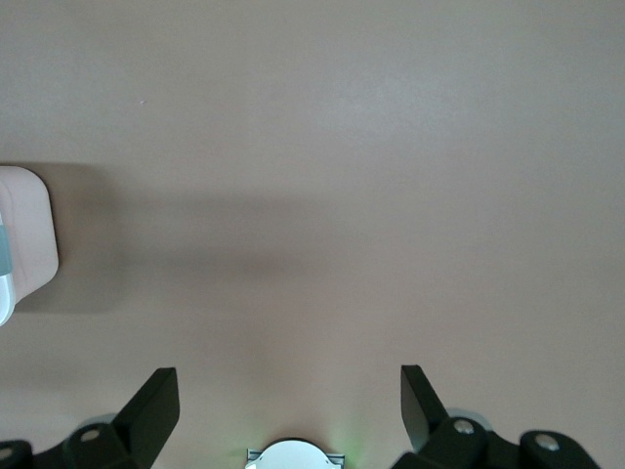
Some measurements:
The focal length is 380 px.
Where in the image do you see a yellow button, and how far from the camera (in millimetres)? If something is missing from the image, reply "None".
None
